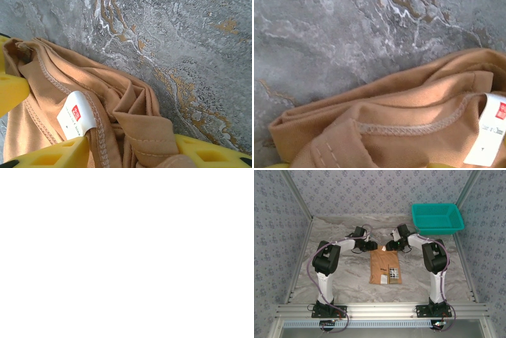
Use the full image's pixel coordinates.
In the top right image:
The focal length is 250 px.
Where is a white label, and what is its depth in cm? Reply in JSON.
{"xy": [491, 128], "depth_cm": 11.6}
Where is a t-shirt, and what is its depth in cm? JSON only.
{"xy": [404, 121], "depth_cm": 9.5}
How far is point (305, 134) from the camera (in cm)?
8.6
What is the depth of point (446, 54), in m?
0.142
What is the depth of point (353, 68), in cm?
10.7
